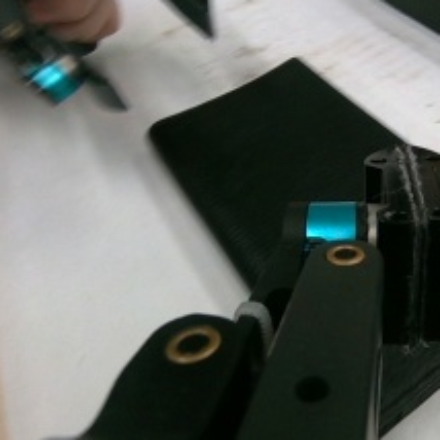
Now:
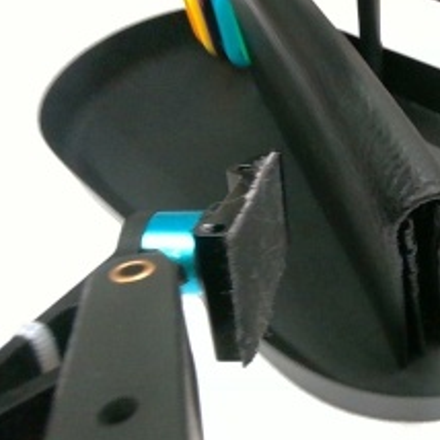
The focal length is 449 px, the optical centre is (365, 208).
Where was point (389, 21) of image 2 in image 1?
out of view
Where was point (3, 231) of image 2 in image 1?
[337, 18]
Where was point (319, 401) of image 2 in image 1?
out of view
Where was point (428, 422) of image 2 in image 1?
out of view
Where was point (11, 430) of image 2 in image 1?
on the gripper
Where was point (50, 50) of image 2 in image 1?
out of view
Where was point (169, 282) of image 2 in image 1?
on the gripper
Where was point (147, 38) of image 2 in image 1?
out of view
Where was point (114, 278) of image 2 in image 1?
on the gripper
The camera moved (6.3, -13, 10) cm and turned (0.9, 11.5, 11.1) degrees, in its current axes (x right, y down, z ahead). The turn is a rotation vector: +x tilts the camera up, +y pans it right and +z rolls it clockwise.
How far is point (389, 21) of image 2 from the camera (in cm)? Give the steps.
In image 1: out of view, so can't triangulate
Depth by eye ≈ 33.9 cm
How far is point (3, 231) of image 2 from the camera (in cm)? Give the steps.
In image 1: (337, 18)
Lens distortion: too large to triangulate
Depth by eye ≈ 21.1 cm
